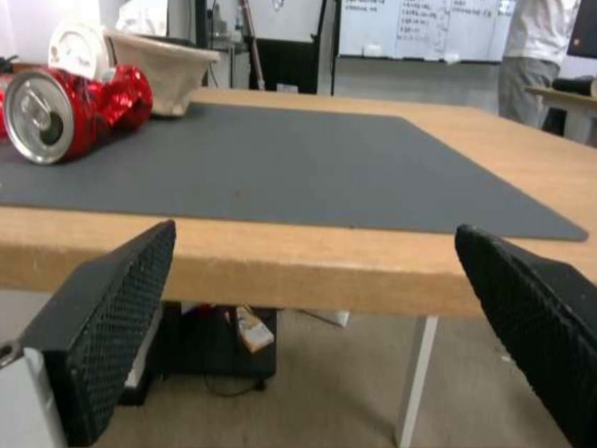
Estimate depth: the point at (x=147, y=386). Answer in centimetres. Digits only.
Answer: 106.9
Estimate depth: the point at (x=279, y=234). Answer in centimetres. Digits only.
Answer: 18.4
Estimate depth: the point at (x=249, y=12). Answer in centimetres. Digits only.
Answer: 249.7
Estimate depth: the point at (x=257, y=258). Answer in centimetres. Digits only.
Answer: 16.4
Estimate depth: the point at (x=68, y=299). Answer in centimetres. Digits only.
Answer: 7.1
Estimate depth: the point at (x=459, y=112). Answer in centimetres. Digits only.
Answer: 66.0
